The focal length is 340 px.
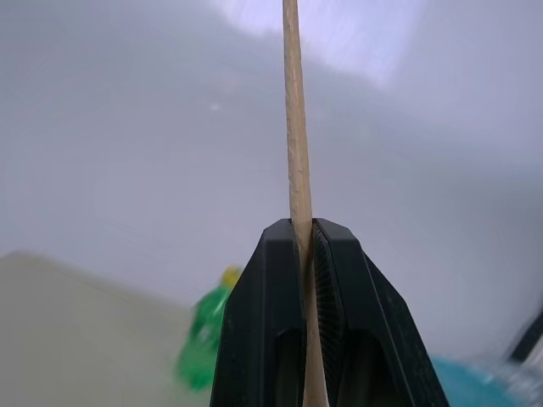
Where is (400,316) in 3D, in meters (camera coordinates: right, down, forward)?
(0.024, 0.021, 0.064)

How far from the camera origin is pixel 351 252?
73mm

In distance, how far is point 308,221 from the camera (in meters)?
0.094

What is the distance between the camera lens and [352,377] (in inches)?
2.49

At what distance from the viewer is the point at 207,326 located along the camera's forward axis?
0.394m

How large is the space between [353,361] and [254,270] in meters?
0.026

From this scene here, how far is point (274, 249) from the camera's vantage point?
0.075 m

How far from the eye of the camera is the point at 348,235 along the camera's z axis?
0.079 meters

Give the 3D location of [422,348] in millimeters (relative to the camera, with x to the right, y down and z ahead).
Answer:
(28, 27, 61)

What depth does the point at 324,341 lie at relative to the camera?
0.072 metres

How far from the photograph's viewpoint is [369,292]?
0.065 metres

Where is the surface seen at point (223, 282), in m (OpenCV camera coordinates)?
(-0.057, 0.094, 0.400)

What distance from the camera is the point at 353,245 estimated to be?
0.246 ft
